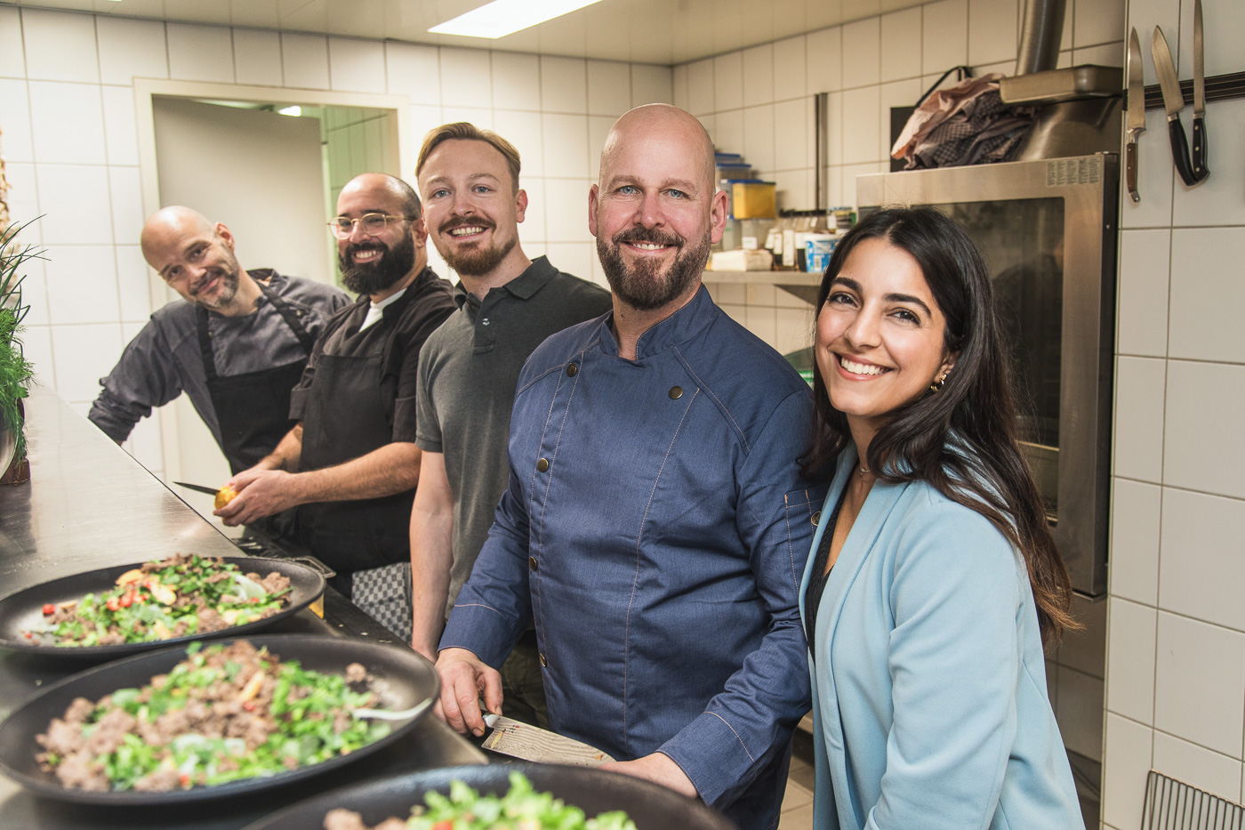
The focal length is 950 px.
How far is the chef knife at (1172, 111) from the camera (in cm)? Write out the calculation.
Edge pixels: (1157, 27), (1189, 186)
True size across the line of sight ~ 30.7 cm
Size in pixels = sqrt((1189 - 1157)**2 + (186 - 27)**2) = 162 px
Distance from the camera = focal length * true size / size in pixels = 950 * 30.7 / 162 = 180.0 cm
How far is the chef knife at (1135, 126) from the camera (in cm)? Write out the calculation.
Edge pixels: (1137, 34), (1133, 201)
True size across the line of sight ~ 32.8 cm
Size in pixels = sqrt((1137 - 1133)**2 + (201 - 34)**2) = 167 px
Distance from the camera = focal length * true size / size in pixels = 950 * 32.8 / 167 = 186.6 cm
